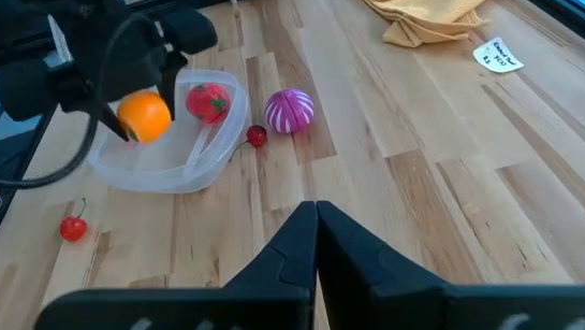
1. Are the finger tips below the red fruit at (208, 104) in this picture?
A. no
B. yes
B. yes
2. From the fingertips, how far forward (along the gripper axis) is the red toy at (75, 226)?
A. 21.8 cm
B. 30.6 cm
A. 21.8 cm
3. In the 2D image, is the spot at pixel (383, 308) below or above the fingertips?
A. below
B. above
A. below
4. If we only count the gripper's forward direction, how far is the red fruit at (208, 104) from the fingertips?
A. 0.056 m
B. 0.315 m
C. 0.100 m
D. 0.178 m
B. 0.315 m
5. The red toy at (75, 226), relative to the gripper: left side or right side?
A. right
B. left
B. left
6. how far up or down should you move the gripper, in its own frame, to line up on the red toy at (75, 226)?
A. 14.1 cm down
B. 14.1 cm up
A. 14.1 cm down
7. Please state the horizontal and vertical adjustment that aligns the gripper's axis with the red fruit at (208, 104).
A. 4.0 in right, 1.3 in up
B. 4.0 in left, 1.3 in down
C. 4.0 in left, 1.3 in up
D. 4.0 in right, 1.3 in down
B. 4.0 in left, 1.3 in down
